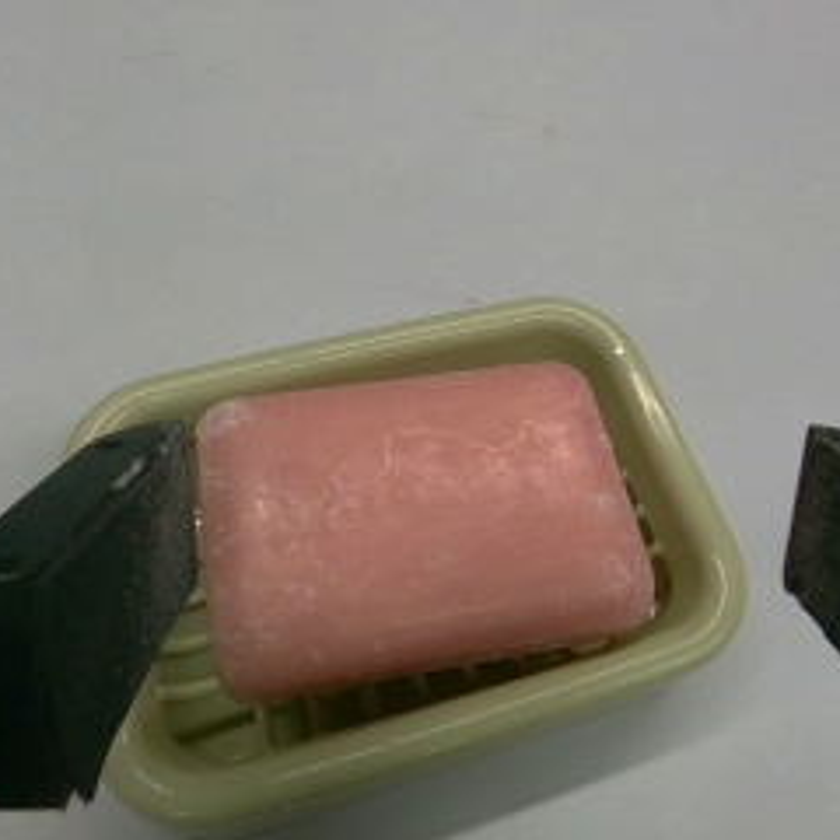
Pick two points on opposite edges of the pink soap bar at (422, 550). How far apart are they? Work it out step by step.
Real size ≈ 5.1 cm
Endpoints: (394, 380), (442, 666)
Size in pixels = √((442 − 394)² + (666 − 380)²) = 290 px
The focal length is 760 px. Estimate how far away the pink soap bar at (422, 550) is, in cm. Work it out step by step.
Distance from the camera = focal length × real size ÷ size in pixels = 760 × 5.1 ÷ 290 = 13.4 cm
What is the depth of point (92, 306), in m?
0.197
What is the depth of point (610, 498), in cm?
13.4
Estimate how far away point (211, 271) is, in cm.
20.5
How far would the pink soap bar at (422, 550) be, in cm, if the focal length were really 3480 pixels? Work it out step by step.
Distance from the camera = focal length × real size ÷ size in pixels = 3480 × 5.1 ÷ 290 = 61.2 cm
